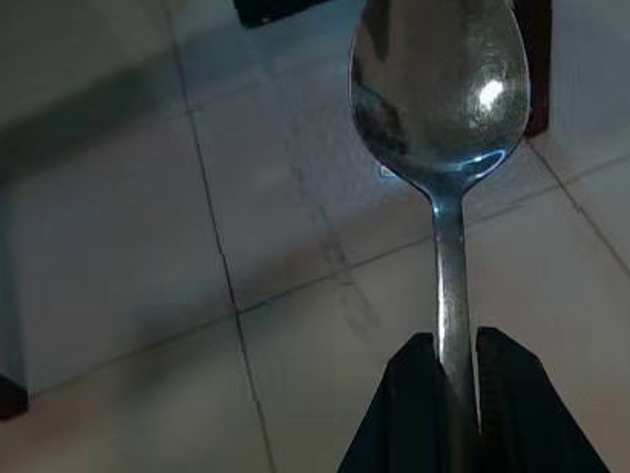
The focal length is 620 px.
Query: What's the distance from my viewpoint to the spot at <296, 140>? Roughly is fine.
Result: 118 centimeters
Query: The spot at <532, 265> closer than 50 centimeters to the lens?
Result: nope
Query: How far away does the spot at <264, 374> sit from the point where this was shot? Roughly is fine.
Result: 88 centimeters
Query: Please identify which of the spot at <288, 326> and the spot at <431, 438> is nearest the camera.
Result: the spot at <431, 438>
